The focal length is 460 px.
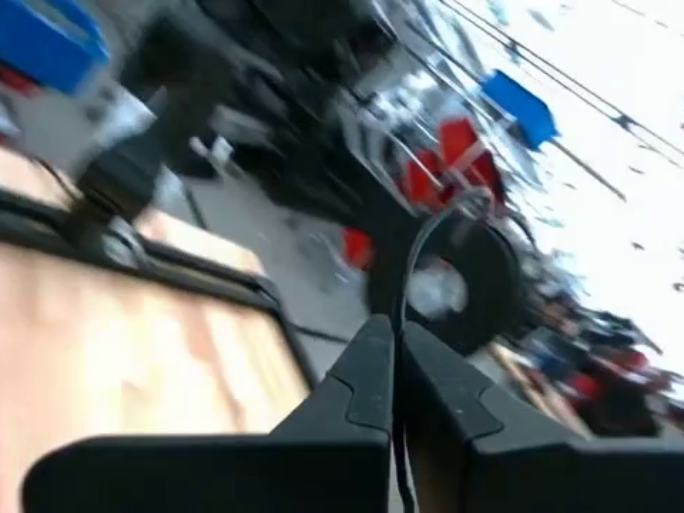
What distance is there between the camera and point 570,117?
380.5cm

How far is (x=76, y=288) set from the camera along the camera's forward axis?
535mm

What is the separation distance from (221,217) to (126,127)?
244.6 cm

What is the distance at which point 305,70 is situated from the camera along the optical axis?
0.226 meters

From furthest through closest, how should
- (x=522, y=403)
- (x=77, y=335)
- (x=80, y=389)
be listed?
(x=77, y=335)
(x=80, y=389)
(x=522, y=403)

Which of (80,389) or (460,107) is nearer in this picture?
(80,389)

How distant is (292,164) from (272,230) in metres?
3.222

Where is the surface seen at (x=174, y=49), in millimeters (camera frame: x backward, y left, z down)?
(-256, 93, -115)

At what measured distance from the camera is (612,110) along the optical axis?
3.650 meters

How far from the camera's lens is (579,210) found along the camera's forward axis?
370.5 cm

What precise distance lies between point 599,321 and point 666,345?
1.496 feet

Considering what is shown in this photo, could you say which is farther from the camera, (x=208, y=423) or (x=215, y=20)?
(x=208, y=423)

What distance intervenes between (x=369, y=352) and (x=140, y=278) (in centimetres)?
61.7

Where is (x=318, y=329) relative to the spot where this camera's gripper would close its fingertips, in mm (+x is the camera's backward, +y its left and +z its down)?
(-2702, 154, 427)

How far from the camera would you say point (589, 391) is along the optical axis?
3182 mm

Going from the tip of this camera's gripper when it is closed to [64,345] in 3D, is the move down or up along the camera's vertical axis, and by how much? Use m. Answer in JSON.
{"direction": "down", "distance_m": 0.072}

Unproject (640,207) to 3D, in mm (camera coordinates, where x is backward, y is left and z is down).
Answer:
(-3475, -2298, -378)

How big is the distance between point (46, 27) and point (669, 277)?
3.938m

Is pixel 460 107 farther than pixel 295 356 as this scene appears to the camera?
Yes

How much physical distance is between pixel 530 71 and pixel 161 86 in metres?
4.439

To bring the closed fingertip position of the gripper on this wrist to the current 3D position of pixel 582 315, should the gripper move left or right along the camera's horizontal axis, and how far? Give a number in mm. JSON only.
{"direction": "right", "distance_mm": 1882}

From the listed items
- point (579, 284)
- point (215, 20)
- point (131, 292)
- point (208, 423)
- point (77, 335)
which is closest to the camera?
point (215, 20)

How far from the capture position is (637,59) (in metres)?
3.597

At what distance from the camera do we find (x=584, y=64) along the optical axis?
381.1 cm

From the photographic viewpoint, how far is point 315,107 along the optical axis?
0.217m

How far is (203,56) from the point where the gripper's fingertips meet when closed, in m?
0.199

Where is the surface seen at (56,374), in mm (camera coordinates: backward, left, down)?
(-442, 273, 112)
